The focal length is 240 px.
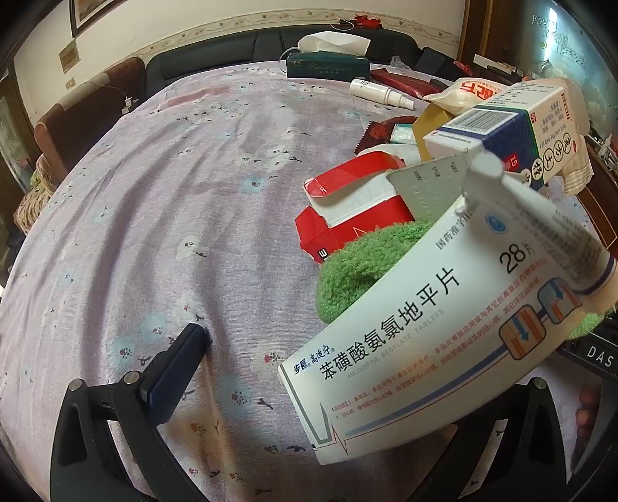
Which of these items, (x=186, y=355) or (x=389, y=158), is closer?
(x=186, y=355)

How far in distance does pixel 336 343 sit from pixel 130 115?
0.562m

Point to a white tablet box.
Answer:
[444,332]

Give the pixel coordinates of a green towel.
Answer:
[359,267]

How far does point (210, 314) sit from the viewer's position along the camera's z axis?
0.383 ft

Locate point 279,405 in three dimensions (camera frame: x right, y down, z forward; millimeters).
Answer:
(-13, 68, 93)

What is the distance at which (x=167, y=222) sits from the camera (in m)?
0.154

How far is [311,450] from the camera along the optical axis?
8.0cm

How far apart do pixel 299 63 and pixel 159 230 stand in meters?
0.358

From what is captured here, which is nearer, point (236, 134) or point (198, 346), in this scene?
point (198, 346)

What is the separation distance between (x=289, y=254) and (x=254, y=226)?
0.032 metres

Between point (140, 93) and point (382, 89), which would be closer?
point (382, 89)

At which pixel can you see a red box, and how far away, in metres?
(348, 209), 0.103 metres

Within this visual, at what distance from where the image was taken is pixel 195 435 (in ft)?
0.264

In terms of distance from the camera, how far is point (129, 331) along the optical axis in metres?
0.106

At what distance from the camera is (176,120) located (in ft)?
0.878

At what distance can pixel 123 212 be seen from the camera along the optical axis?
161 millimetres

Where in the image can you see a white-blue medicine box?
[514,131]

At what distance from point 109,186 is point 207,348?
229mm

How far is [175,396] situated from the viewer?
0.069 meters

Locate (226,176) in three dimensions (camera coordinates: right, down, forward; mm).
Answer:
(-67, -67, 182)

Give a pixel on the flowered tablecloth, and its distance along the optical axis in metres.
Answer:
(162, 216), 0.157 metres
